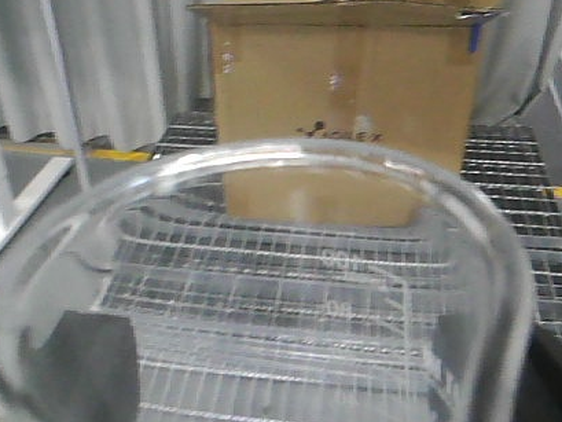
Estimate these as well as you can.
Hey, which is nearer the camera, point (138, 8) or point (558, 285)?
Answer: point (558, 285)
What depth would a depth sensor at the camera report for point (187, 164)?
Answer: 0.13 meters
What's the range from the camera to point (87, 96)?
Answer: 2.07 meters
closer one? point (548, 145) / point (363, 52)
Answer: point (363, 52)
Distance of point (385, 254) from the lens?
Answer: 0.16 meters
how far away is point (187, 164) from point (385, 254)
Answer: 0.06 meters
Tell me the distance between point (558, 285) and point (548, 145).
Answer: 0.81 meters
